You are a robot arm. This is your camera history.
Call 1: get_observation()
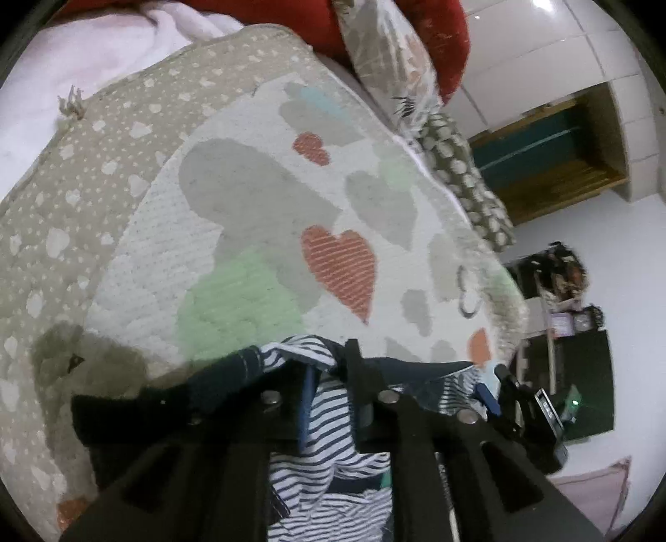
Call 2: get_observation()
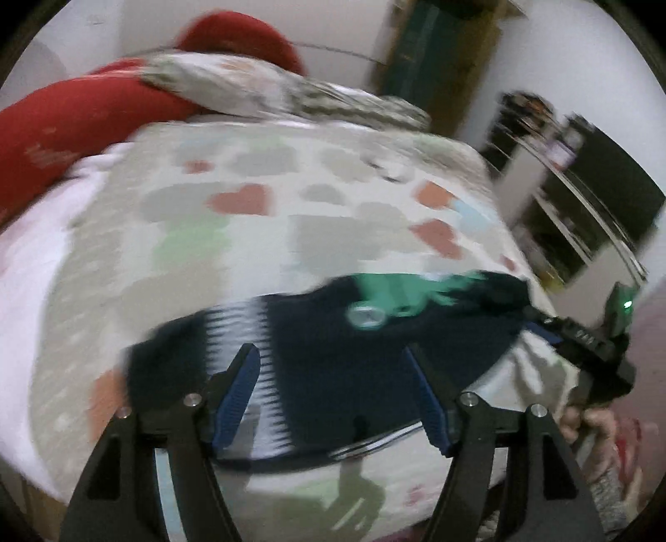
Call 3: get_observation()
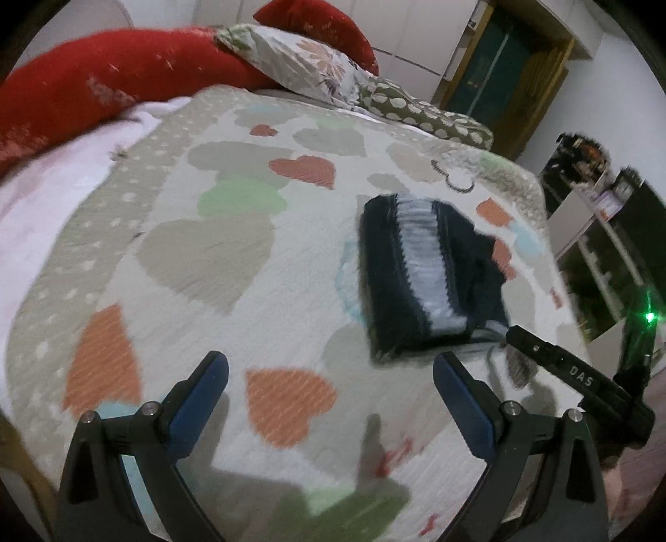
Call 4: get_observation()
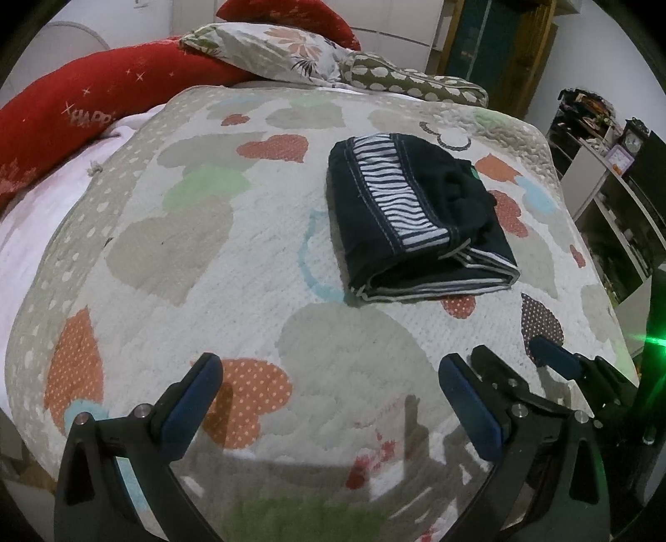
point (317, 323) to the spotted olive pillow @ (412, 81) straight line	0.66 m
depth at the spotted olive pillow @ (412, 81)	0.49 m
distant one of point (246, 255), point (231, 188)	point (231, 188)
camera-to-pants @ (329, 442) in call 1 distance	0.14 m
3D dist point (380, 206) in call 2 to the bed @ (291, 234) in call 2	0.17 m
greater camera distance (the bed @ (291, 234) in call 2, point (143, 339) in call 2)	the bed @ (291, 234) in call 2
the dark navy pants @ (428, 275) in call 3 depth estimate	0.19 m
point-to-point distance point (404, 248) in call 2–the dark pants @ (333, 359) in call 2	0.20 m
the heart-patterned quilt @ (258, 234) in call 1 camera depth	0.18 m
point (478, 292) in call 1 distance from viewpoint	0.47 m
